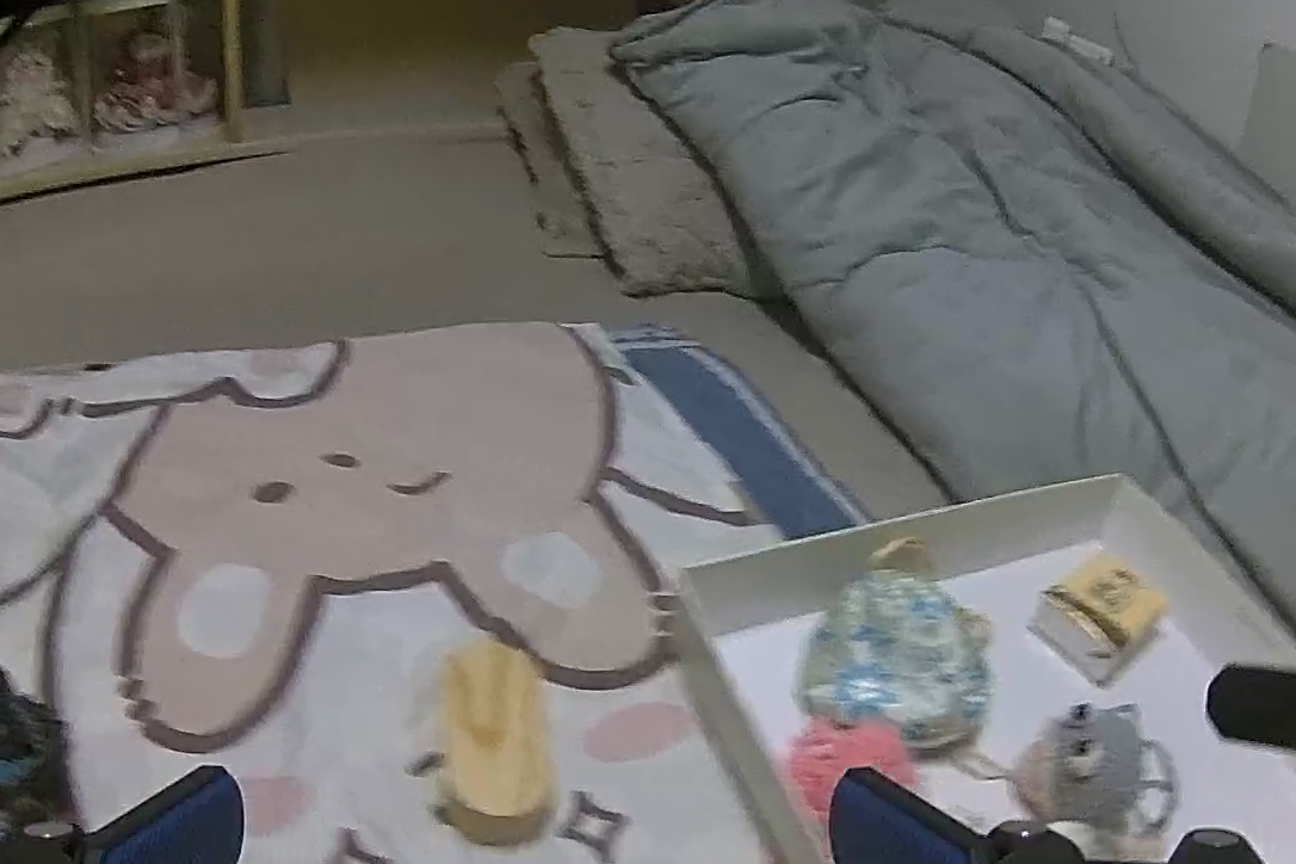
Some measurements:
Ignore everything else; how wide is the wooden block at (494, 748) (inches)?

1.8 inches

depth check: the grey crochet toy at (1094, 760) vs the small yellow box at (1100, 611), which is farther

the small yellow box

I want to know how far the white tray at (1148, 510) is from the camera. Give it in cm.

44.2 centimetres

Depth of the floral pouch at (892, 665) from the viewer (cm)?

37.7 centimetres

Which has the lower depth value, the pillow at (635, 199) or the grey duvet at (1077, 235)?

the grey duvet

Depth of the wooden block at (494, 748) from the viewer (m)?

0.356 metres

